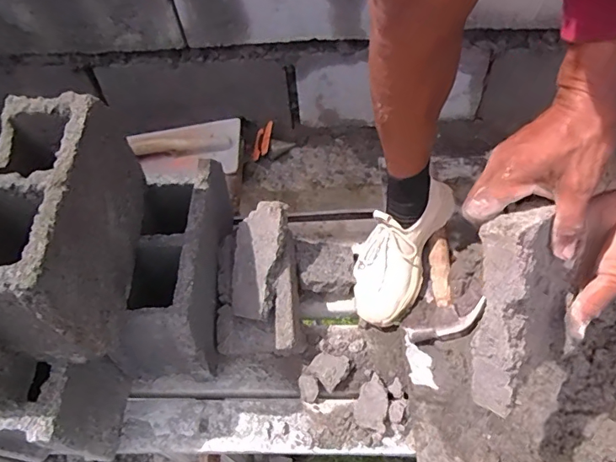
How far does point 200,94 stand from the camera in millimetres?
1099

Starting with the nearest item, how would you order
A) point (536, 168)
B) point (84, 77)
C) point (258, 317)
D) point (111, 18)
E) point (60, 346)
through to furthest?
point (536, 168) → point (60, 346) → point (258, 317) → point (111, 18) → point (84, 77)

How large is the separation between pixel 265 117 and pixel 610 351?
84.9cm

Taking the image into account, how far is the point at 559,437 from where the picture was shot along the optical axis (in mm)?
621

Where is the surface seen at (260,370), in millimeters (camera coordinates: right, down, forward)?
(-76, 228, 773)

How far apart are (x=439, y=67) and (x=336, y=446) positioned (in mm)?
536

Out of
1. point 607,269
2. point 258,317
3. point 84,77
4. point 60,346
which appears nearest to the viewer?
point 607,269

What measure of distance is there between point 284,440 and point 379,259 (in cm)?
32.0

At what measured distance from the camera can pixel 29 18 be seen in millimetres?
1001

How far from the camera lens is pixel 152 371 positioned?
29.74 inches

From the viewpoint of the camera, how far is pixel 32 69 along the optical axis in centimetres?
110.9

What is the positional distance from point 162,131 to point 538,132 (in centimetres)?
93.7

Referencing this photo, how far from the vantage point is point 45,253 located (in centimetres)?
45.8

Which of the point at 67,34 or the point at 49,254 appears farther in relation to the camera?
the point at 67,34

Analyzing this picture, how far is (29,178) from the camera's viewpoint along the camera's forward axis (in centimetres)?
50.9

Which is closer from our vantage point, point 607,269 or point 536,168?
point 536,168

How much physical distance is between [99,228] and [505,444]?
622mm

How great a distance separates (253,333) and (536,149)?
0.516m

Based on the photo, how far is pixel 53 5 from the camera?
97.9 cm

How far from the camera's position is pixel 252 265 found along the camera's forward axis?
751mm

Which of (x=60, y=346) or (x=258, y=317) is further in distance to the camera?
(x=258, y=317)

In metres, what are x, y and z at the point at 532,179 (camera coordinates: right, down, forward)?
(0.174, -0.039, 0.364)

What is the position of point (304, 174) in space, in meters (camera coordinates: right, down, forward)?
(-0.006, -0.131, 1.140)
